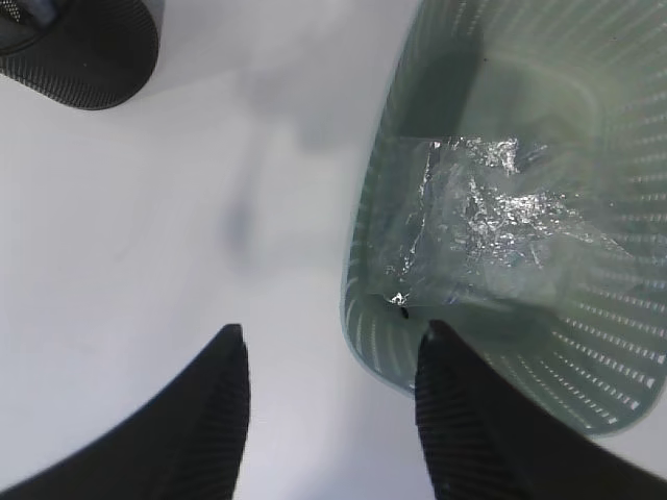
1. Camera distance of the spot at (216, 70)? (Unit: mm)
308
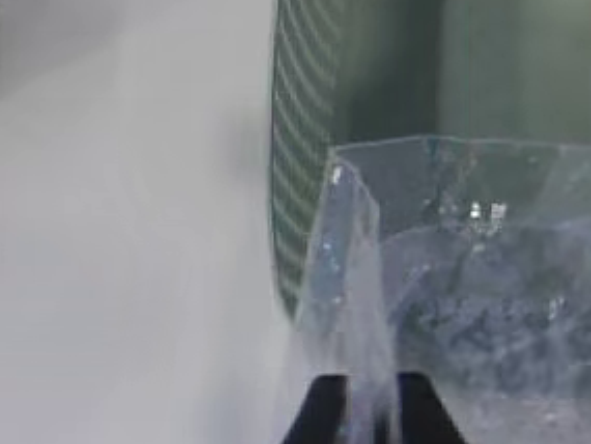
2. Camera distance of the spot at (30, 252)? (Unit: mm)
403
